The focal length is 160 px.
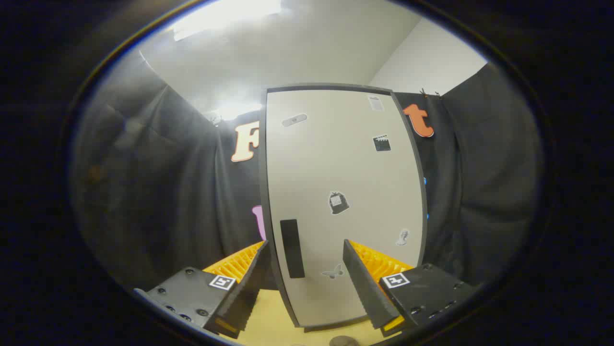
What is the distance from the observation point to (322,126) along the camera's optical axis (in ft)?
1.00

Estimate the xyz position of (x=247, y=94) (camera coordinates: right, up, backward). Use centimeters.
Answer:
(-57.1, 87.7, -114.2)

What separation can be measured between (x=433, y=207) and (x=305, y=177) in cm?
76.1

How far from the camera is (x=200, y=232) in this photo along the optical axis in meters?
0.68

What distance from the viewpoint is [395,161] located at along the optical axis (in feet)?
0.98

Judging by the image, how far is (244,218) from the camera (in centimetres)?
81.6

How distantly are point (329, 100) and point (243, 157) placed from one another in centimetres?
78.8

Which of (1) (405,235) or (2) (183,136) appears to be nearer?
(1) (405,235)

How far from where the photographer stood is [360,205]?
0.28m

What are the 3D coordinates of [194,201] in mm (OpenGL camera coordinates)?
(-656, -144, -701)

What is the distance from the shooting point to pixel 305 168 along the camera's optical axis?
28.6 cm

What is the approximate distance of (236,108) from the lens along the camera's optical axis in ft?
3.79

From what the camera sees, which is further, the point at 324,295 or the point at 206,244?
the point at 206,244

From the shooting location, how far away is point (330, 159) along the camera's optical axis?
0.29 meters

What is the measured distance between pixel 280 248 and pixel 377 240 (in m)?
0.19

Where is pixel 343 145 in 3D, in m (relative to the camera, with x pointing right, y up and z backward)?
(0.064, 0.075, -0.299)

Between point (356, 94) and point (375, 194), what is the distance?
10.98 inches

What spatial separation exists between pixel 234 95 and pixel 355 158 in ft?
4.58

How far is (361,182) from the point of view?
11.29 inches

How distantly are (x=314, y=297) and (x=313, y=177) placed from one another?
28.8 cm

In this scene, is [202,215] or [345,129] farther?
[202,215]
